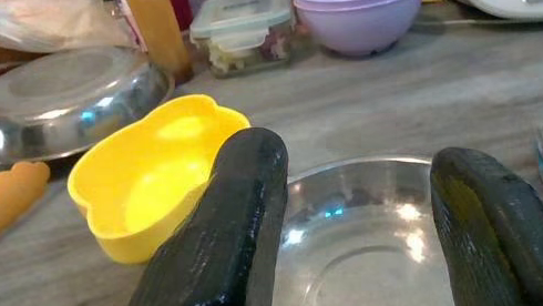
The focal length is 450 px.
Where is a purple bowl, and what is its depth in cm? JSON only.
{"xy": [356, 31], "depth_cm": 45.9}
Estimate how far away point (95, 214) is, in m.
0.23
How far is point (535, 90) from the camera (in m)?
0.38
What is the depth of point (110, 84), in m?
0.40
